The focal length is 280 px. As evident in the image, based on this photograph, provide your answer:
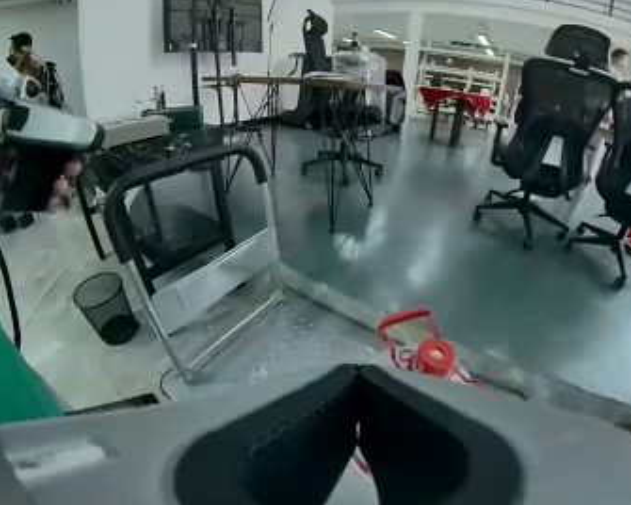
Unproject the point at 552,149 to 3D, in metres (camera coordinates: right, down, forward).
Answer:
(1.197, -0.515, 1.091)

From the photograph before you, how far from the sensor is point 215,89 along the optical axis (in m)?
3.063

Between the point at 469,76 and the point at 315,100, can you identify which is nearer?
the point at 315,100

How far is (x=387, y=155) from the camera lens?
274.5 cm

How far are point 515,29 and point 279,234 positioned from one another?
243.37 inches

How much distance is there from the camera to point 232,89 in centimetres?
317.0

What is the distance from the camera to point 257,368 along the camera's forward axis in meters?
0.967

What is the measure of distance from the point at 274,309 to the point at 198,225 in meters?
0.611

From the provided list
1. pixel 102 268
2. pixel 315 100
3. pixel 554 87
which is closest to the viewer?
pixel 554 87

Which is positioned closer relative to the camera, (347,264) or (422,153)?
(347,264)

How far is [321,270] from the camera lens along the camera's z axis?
1225 millimetres

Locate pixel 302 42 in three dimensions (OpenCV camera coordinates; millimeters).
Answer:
(-290, -3159, 3692)

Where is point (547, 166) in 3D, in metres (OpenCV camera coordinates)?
(1.201, -0.439, 1.150)

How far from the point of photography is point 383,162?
8.221ft

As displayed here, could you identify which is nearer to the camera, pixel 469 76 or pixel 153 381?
pixel 153 381

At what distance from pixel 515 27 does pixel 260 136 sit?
5.329 m

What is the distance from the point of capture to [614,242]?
1123mm

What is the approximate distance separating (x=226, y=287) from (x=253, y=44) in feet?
10.788

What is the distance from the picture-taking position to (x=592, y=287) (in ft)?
3.385

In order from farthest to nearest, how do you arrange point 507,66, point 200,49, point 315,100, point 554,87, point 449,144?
point 507,66 → point 449,144 → point 200,49 → point 315,100 → point 554,87

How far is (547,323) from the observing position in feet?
2.942

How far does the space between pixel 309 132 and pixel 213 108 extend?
49.21 inches

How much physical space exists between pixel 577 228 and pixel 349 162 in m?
1.883
